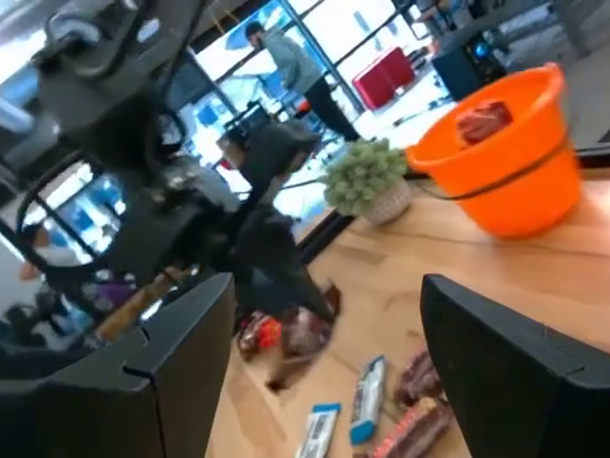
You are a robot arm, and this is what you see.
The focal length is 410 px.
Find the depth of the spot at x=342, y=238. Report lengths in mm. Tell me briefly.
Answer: It's 696 millimeters away.
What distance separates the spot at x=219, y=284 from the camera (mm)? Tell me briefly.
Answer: It's roughly 96 millimeters from the lens.
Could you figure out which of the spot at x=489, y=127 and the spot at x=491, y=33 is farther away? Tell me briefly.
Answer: The farther one is the spot at x=491, y=33.
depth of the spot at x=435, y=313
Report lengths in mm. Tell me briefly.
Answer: 99 millimeters from the camera.
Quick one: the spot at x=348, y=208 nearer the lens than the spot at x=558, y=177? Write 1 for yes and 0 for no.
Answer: 0
